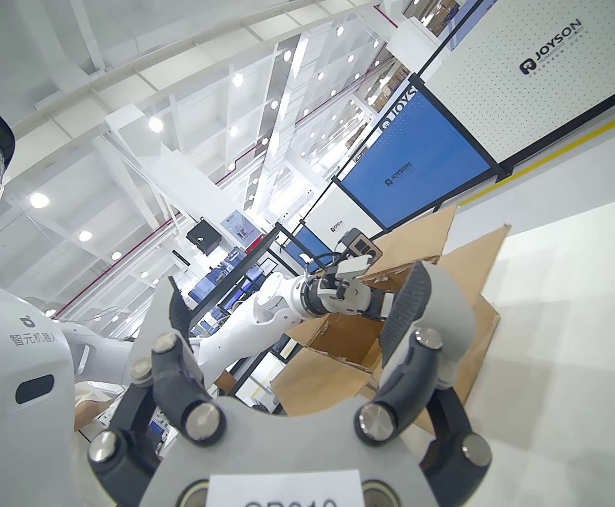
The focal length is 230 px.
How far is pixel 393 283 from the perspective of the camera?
57.5cm

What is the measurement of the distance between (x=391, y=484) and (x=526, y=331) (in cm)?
43.8

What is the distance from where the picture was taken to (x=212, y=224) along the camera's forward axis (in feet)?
14.364

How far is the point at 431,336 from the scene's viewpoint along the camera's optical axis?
0.071 m

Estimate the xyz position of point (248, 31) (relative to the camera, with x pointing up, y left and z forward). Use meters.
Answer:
(3.859, 0.964, 3.921)

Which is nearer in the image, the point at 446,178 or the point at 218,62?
the point at 446,178

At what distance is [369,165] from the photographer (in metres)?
2.778

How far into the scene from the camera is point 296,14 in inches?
168.57

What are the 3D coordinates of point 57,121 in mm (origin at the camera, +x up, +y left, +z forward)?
(1786, 3436, 2983)

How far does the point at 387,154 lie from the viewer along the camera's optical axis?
253.5 cm

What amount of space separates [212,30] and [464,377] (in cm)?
543.5

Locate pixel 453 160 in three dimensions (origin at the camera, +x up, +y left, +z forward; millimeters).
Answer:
(829, -1434, 2144)

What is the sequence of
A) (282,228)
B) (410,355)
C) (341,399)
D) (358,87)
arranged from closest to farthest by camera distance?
(410,355) < (341,399) < (282,228) < (358,87)

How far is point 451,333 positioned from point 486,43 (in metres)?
2.399

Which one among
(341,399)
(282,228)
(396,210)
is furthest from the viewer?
(396,210)

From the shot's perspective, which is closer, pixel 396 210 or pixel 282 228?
pixel 282 228

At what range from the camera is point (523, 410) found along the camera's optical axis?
264mm

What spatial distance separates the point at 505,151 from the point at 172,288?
103.62 inches

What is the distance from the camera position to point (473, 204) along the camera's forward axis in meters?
2.016

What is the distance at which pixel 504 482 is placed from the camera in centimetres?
22.5

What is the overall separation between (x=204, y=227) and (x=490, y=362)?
14.812 ft

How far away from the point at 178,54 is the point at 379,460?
16.778 feet

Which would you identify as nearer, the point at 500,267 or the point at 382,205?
the point at 500,267
